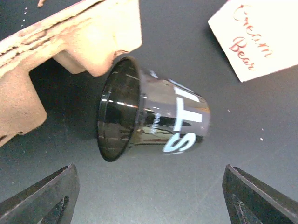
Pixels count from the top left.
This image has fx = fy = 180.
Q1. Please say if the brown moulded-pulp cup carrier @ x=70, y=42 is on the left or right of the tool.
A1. Left

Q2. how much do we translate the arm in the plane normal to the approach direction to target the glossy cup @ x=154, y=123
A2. Right by 0.002 m and up by 0.009 m

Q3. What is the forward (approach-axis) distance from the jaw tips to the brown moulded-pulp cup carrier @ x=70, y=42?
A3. Around 0.058 m

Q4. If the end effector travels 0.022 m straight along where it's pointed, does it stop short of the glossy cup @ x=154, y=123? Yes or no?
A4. Yes

